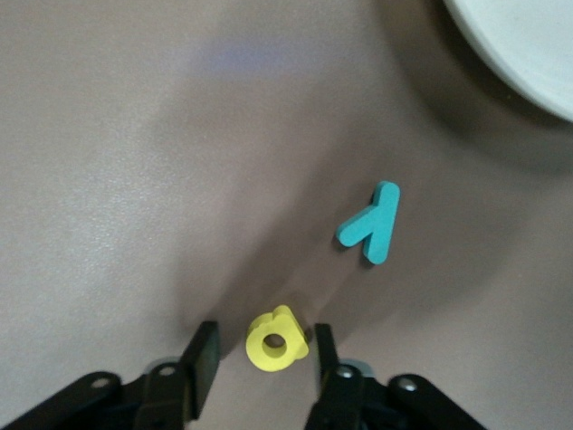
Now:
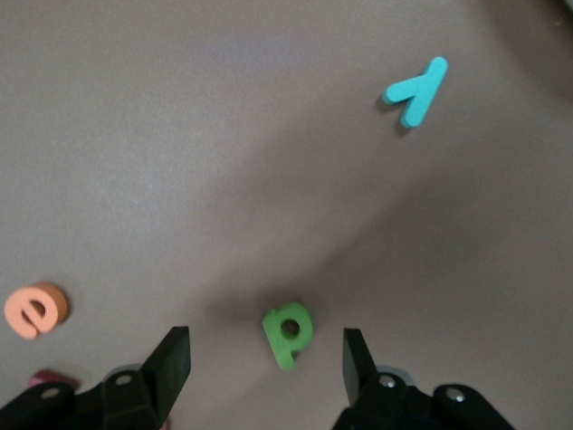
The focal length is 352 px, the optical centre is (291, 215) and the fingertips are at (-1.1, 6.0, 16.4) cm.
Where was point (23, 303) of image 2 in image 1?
out of view
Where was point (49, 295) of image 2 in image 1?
out of view
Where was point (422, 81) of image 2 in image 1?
[376, 216]
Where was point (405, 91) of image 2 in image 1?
[360, 230]
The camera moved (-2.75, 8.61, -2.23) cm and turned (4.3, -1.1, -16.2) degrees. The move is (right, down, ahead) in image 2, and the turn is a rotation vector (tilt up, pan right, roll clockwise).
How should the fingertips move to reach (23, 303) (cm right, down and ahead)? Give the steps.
In image 1: out of view, so can't triangulate
Estimated depth ≈ 17.7 cm
Right of the camera ≈ -13.7 cm
Down from the camera ≈ 4.5 cm
From the fingertips = (right, down, depth) - fingertips = (-13.7, 4.5, 17.7) - (-1.1, 6.0, 16.4) = (-12.6, -1.5, 1.3) cm
Is that point where the fingertips would close? no
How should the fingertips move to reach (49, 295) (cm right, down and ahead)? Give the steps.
In image 1: out of view, so can't triangulate
Estimated depth ≈ 17.7 cm
Right of the camera ≈ -12.4 cm
Down from the camera ≈ 4.1 cm
From the fingertips = (right, down, depth) - fingertips = (-12.4, 4.1, 17.7) - (-1.1, 6.0, 16.4) = (-11.3, -1.9, 1.3) cm
Is that point where the fingertips would close? no
